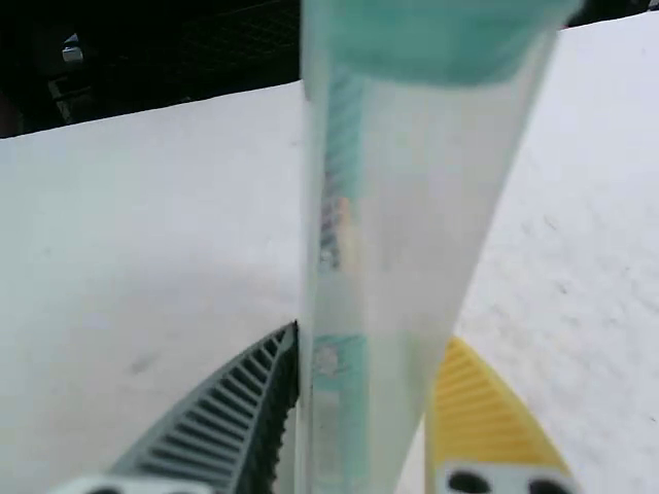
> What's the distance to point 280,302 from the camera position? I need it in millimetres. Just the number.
294
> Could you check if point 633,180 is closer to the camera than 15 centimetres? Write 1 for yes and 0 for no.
0
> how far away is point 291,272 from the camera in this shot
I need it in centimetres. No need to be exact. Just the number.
31
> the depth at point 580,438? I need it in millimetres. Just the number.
232
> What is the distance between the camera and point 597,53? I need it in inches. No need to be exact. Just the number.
20
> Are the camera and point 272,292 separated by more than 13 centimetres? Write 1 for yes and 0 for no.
1
